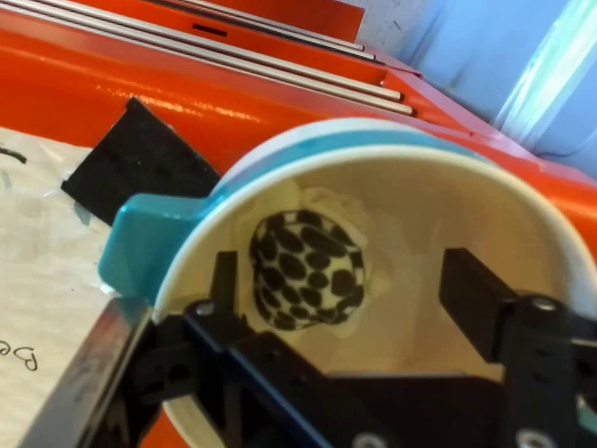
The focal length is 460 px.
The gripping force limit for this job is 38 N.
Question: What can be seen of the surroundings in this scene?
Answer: There is a bright orange-red structure with metal rails, and a pale sheet with handwriting on it.

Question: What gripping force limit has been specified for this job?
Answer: 38 N

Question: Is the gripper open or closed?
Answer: It is open.

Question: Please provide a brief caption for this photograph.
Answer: Robot gripper over a container holding a spotted object

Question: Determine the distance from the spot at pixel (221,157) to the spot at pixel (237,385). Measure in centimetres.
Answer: roughly 9.6 centimeters

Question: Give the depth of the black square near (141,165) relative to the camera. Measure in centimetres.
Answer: roughly 17.0 centimeters

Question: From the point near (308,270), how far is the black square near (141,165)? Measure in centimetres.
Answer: roughly 7.5 centimeters

